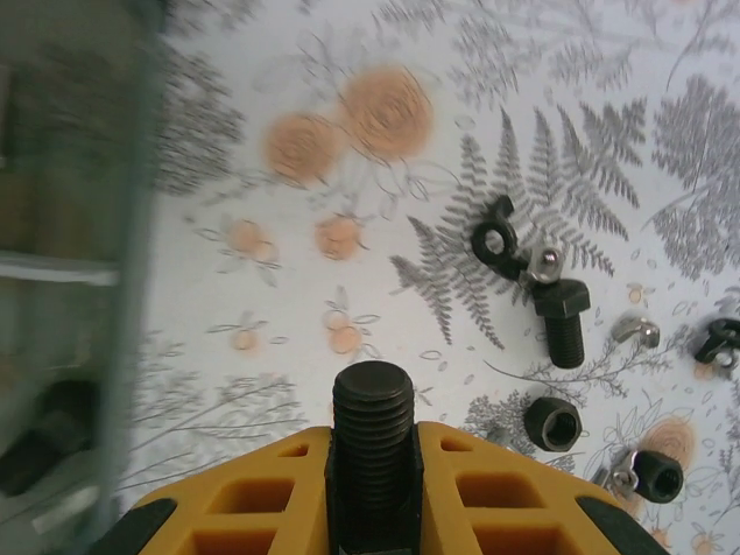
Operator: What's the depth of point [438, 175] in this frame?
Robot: 0.206 meters.
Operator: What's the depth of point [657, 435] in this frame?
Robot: 0.253 meters.
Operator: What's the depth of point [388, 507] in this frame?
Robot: 0.085 meters.
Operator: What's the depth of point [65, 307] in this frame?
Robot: 0.168 meters.
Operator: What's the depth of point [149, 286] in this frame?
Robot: 0.176 meters.
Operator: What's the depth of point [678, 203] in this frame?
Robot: 0.244 meters.
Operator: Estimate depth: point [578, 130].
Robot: 0.224 meters.
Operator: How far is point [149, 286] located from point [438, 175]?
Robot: 0.129 meters.
